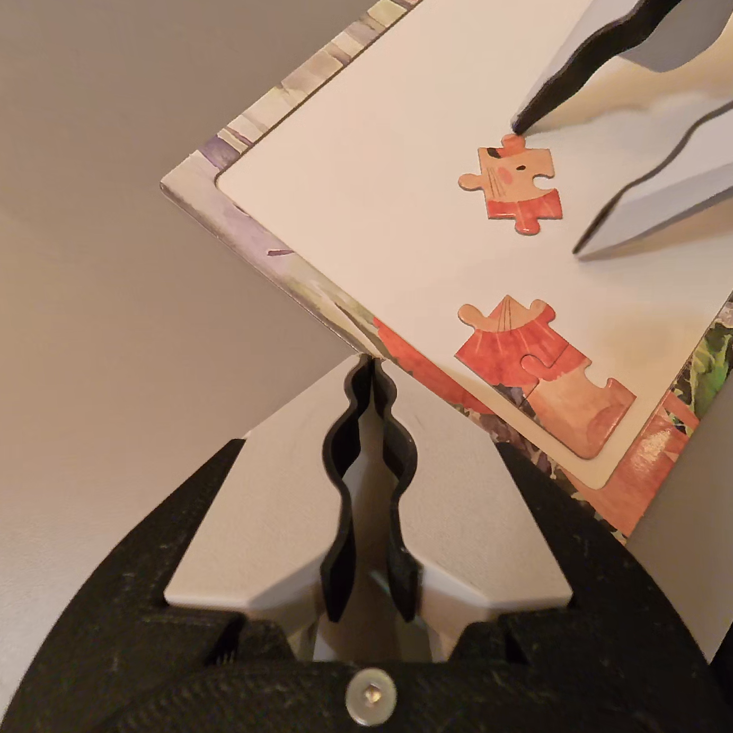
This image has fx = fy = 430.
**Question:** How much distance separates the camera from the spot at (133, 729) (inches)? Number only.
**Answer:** 1.8

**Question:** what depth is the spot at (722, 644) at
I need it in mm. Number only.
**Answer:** 137

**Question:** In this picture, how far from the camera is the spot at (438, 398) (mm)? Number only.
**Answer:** 111

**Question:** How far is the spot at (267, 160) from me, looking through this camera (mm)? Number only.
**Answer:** 184

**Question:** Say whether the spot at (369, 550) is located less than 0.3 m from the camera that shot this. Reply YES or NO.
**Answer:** YES

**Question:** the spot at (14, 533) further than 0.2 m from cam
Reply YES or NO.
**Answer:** NO

